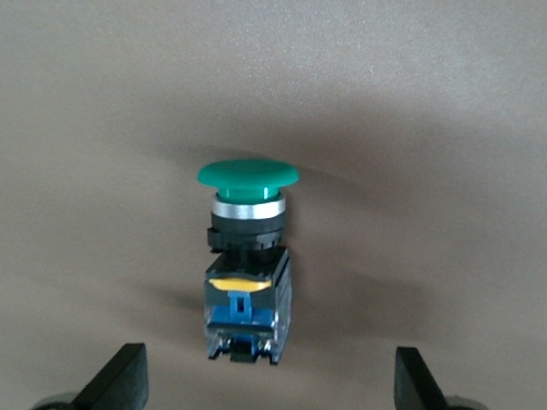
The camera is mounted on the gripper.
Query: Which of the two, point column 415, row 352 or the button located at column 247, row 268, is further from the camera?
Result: the button located at column 247, row 268
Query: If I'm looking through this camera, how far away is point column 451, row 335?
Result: around 7.3 in
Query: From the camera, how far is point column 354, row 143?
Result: around 6.8 in
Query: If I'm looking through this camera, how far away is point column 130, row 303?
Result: around 8.3 in
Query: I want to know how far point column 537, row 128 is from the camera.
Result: around 6.2 in
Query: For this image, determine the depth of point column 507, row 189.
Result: around 6.5 in
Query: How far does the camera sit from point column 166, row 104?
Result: around 7.2 in
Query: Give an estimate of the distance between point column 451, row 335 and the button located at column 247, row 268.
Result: around 3.9 in
